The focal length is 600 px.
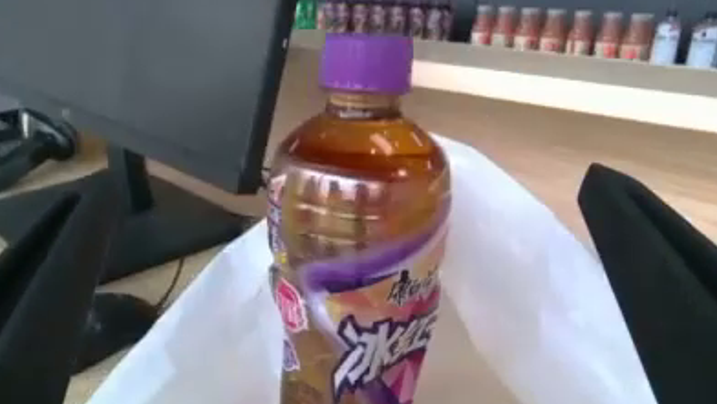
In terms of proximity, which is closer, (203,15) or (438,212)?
(438,212)

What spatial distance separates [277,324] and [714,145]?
1.098 feet

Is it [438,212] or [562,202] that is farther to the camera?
[562,202]

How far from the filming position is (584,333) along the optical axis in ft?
0.84

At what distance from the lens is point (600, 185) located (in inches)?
4.64

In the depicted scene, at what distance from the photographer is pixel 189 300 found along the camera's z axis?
266 millimetres

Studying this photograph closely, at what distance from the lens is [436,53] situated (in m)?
0.50

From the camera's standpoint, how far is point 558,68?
1.426ft

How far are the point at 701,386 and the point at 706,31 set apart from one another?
6.012ft

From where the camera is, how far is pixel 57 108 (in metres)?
0.53

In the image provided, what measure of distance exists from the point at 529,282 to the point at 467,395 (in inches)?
2.84

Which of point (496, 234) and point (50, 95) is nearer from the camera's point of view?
point (496, 234)

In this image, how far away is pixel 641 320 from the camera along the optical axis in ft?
0.34

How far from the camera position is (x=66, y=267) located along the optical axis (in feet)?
0.30

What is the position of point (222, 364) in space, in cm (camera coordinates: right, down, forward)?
(-6.0, 7.2, 25.8)

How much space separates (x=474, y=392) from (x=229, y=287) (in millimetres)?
135

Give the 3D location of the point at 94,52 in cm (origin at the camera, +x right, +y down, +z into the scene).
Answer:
(-22.5, -12.7, 49.1)
